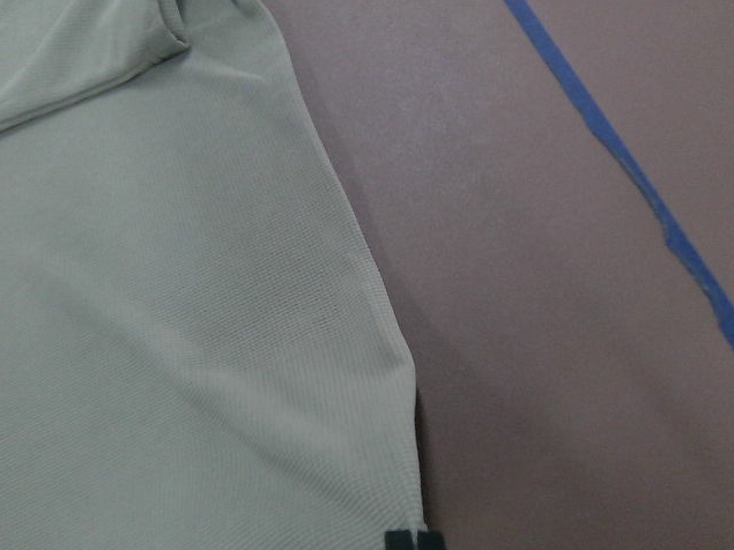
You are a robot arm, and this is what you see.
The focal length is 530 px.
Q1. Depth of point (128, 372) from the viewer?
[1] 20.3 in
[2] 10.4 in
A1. [2]

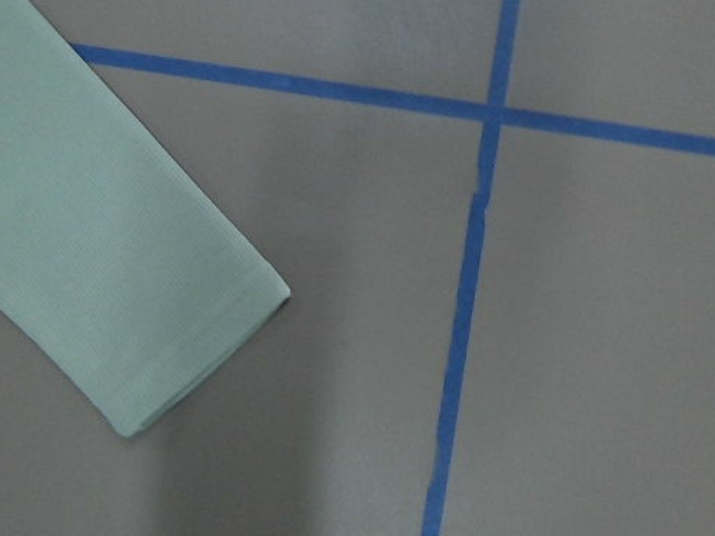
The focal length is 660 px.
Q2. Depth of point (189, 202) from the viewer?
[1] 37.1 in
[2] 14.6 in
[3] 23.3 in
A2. [2]

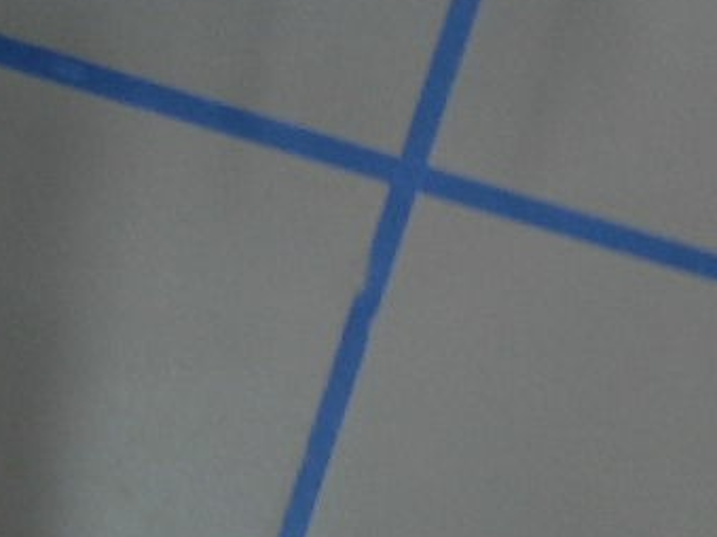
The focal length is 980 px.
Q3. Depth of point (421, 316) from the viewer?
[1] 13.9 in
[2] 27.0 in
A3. [1]

